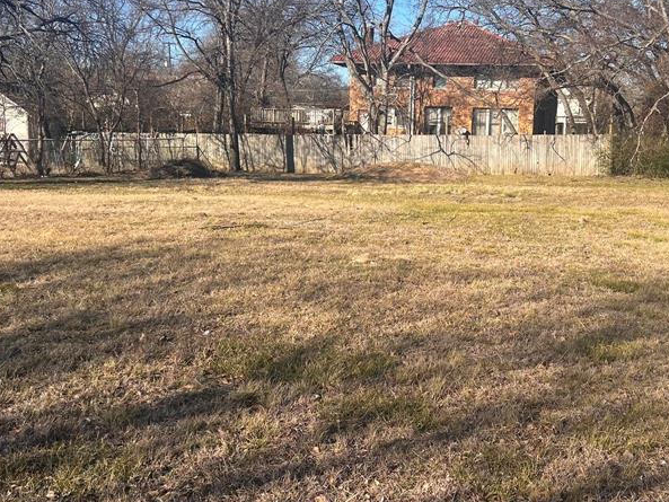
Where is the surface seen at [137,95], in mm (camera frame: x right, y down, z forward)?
(-8424, -6788, 30393)

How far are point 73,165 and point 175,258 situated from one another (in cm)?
2168

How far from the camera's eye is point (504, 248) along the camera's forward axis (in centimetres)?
795

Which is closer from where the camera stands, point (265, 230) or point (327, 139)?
point (265, 230)

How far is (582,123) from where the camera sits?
110 ft

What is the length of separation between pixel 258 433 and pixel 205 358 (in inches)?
41.8

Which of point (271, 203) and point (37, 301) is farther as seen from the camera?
point (271, 203)

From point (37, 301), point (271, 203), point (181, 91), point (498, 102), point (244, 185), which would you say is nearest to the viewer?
point (37, 301)

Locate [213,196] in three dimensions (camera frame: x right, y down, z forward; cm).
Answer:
(-268, -125, 1578)

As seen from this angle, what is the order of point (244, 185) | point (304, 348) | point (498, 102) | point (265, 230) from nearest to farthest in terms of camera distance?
point (304, 348) → point (265, 230) → point (244, 185) → point (498, 102)

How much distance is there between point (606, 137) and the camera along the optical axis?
24.0 meters

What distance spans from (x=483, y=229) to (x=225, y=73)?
2129cm

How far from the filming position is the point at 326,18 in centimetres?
3053

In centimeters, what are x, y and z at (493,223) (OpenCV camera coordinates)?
(248, -42, 1028)

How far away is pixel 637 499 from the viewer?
2.60 metres

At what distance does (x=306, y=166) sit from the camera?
1110 inches

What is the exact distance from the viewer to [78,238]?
8.50 meters

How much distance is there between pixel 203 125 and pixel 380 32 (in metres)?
11.6

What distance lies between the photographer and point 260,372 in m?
3.96

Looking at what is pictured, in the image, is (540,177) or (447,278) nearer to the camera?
(447,278)

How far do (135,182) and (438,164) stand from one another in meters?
11.2

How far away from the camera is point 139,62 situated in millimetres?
30253

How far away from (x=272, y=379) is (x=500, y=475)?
1496 mm
